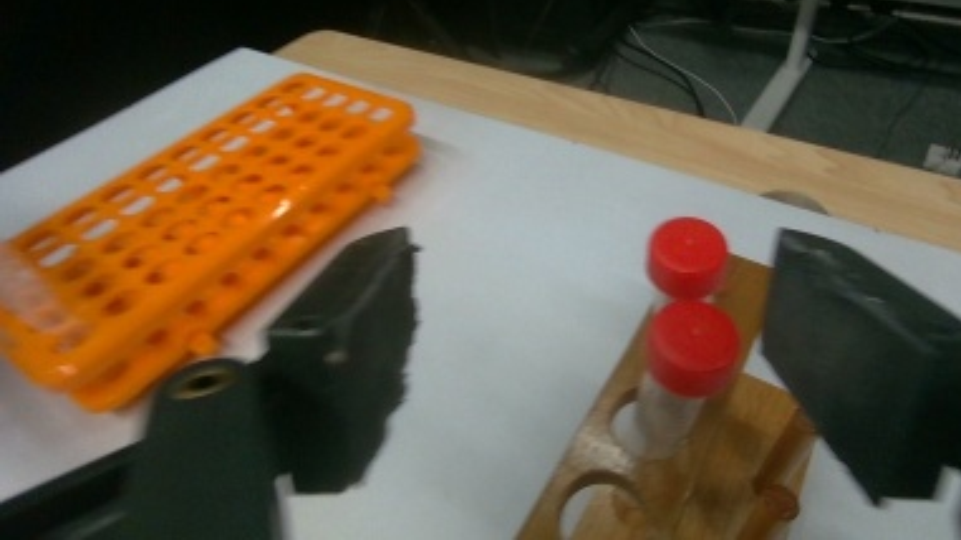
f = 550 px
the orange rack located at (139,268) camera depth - 28 cm.
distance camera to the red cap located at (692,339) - 12 cm.
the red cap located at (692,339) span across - 2 cm.
